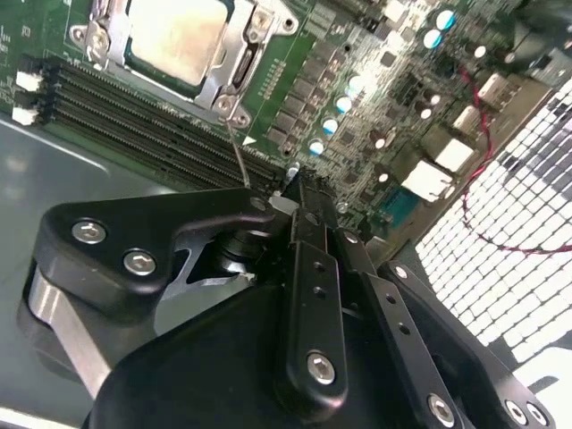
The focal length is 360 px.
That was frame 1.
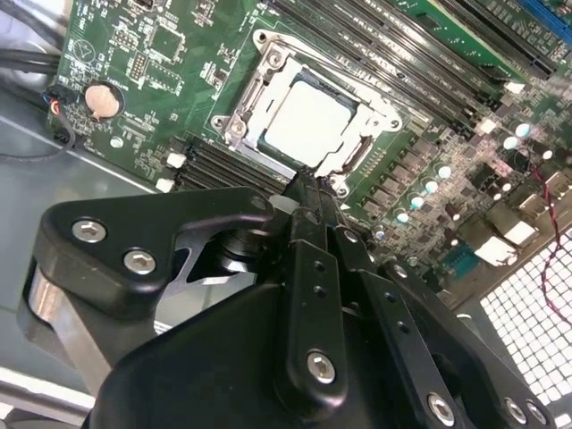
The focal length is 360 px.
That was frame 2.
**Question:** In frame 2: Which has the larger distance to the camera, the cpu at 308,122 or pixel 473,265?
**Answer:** Pixel 473,265.

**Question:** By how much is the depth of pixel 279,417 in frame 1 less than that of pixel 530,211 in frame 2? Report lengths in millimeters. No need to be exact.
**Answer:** 172 mm.

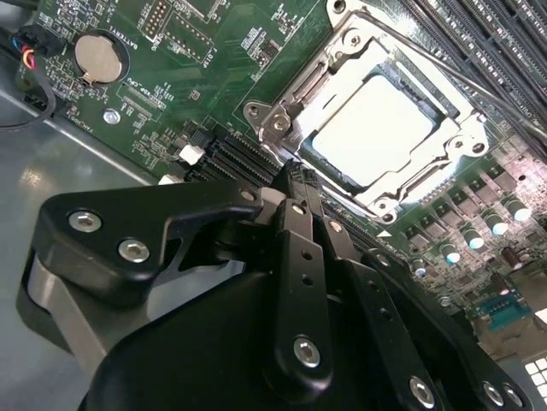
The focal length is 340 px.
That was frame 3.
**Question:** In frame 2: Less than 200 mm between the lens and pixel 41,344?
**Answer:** Yep.

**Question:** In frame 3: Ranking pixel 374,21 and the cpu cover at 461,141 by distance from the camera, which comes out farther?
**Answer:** The cpu cover at 461,141.

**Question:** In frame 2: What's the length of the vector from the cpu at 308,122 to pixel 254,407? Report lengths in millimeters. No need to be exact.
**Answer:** 177 mm.

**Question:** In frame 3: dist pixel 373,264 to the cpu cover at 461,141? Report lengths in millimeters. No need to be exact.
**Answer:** 84 mm.

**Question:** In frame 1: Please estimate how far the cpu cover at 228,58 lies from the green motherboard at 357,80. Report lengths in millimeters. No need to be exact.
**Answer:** 67 mm.

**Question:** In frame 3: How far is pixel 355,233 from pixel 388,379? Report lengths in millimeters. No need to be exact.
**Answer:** 132 mm.

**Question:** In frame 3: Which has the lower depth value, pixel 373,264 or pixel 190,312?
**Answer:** Pixel 190,312.

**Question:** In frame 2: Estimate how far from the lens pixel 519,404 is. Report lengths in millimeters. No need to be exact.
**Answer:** 78 mm.

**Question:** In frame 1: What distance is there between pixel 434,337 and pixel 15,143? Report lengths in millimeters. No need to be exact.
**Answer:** 228 mm.

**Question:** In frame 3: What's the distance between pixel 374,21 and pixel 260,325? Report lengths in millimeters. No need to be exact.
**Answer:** 120 mm.

